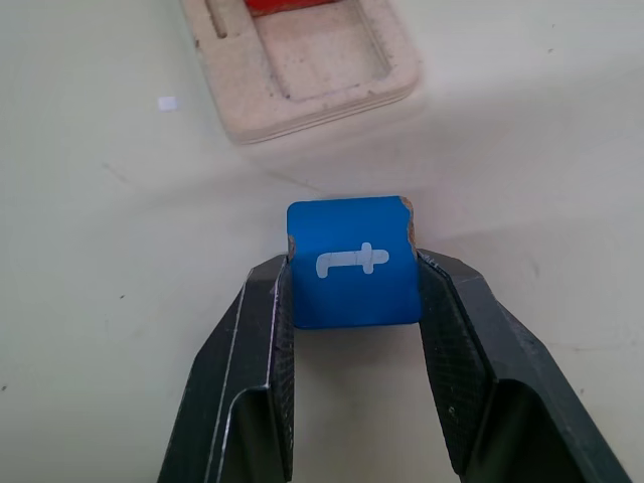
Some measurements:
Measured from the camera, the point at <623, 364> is 10.7 cm away.
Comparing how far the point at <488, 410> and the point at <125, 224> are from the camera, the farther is the point at <125, 224>.
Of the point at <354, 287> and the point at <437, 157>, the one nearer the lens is the point at <354, 287>.
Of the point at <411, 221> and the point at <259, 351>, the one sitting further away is the point at <411, 221>.
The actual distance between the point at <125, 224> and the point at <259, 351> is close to 6.5 cm.
